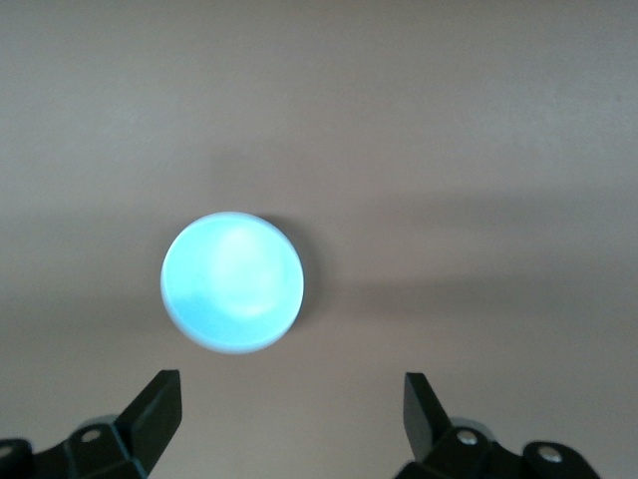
the surface at (16, 391) depth estimate: 39.5 cm
depth of the surface at (590, 37): 31.4 cm
the surface at (211, 168) depth value: 34.3 cm
the surface at (327, 282) z-depth: 36.3 cm
the surface at (359, 218) distance from lens: 34.9 cm
the surface at (236, 273) depth: 36.0 cm
range the surface at (236, 273) to the surface at (211, 168): 9.9 cm
